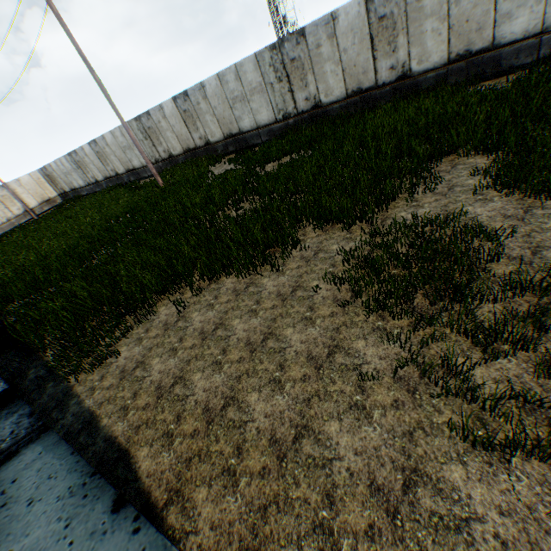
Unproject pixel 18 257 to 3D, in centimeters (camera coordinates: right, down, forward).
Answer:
(-1239, -85, 1328)

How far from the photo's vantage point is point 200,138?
661 inches

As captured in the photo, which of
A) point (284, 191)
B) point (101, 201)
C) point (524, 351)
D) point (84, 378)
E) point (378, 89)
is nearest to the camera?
point (524, 351)

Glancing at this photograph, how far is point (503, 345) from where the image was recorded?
2709 mm

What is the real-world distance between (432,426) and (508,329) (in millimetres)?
1334

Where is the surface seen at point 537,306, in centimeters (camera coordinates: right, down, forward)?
(254, 30, 267)

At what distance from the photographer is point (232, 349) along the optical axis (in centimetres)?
399

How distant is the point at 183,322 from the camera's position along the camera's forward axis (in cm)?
493

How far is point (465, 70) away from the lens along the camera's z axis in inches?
381

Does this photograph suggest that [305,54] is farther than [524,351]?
Yes

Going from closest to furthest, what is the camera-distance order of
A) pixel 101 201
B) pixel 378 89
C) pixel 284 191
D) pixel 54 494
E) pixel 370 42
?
pixel 54 494, pixel 284 191, pixel 370 42, pixel 378 89, pixel 101 201

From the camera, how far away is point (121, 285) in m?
6.18

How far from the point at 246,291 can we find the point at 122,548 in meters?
3.42

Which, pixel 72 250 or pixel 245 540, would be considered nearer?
pixel 245 540

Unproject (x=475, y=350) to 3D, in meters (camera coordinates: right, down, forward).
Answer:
(2.01, 0.76, 2.76)

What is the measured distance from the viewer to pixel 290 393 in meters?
3.13

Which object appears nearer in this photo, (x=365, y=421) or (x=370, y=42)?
(x=365, y=421)

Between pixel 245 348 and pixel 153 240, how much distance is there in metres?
5.50

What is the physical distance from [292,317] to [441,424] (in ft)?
7.08

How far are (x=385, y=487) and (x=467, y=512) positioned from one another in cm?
54

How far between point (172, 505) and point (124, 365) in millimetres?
2563

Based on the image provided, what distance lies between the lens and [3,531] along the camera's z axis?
2795 millimetres

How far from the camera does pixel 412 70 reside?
33.9 ft
